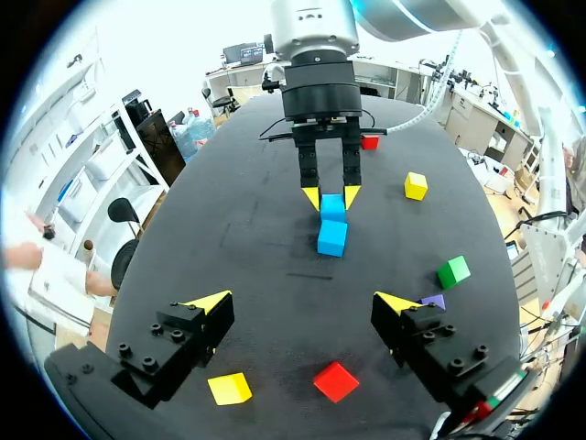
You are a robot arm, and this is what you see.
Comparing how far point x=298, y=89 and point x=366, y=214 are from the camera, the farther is point x=366, y=214.
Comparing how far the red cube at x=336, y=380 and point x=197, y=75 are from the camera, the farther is point x=197, y=75.
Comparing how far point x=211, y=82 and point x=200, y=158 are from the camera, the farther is point x=211, y=82.
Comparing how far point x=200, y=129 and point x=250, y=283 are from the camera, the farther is point x=200, y=129.
